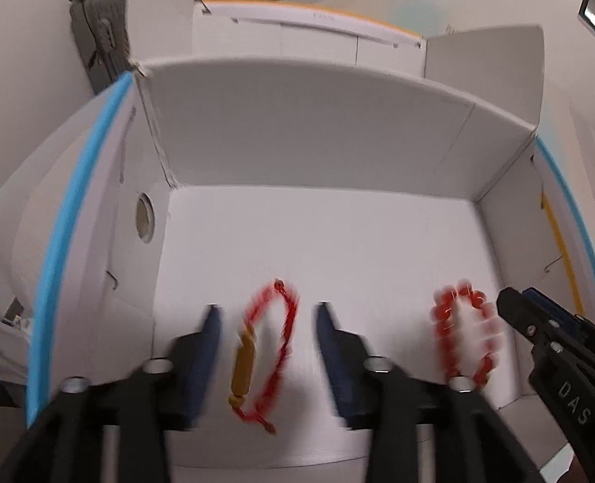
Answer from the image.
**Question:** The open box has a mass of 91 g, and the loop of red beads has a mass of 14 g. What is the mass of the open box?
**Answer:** The mass of the open box is 91 g.

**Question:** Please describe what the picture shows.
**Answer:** The picture shows a view past dark gripper fingers into an open white box containing a red loop with a yellowish section and a loop of red beads.

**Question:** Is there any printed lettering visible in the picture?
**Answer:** Yes, lettering is visible on the black object at the right edge.

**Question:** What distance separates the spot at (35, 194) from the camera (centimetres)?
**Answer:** approx. 19.6 cm

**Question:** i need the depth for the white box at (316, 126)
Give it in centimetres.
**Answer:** approx. 18.7 cm

